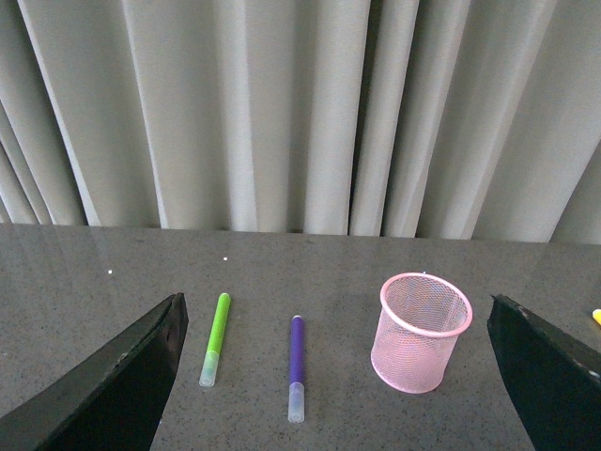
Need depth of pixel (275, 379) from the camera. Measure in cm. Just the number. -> 40.8
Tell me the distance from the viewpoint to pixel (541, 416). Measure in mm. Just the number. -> 81
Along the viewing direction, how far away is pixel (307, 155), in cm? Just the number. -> 62.6
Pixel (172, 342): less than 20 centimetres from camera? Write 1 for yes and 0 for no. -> 1
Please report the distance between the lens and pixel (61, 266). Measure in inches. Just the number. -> 22.0
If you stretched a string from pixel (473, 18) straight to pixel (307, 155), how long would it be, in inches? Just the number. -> 12.0
